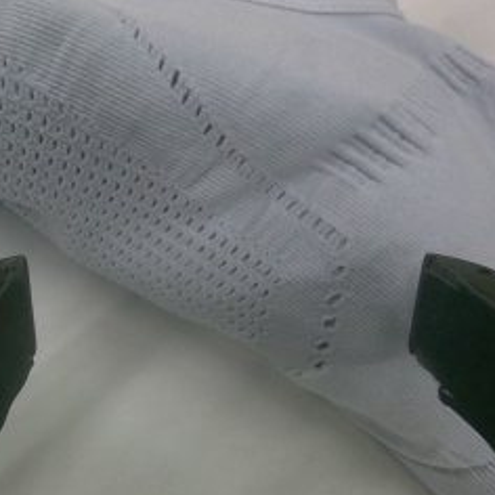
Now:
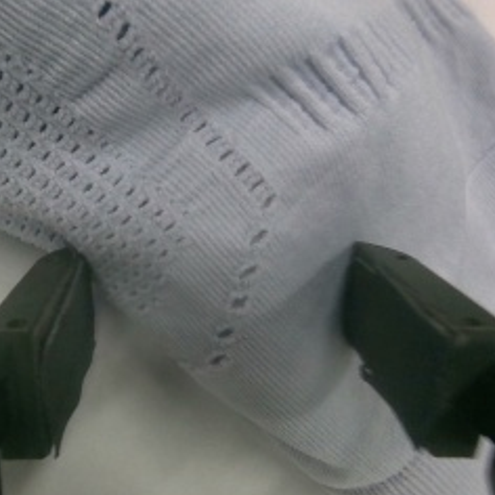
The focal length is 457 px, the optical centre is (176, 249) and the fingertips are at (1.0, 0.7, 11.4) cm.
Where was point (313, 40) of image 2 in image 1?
[358, 122]
